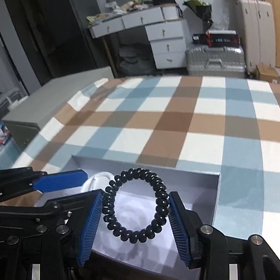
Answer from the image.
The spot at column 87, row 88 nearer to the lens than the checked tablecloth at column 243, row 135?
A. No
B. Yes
A. No
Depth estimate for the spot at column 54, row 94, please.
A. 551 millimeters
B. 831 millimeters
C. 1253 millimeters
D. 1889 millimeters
A. 551 millimeters
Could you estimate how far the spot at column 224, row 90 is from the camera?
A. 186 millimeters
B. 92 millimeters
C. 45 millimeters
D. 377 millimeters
D. 377 millimeters
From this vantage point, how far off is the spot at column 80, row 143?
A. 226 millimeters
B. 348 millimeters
B. 348 millimeters
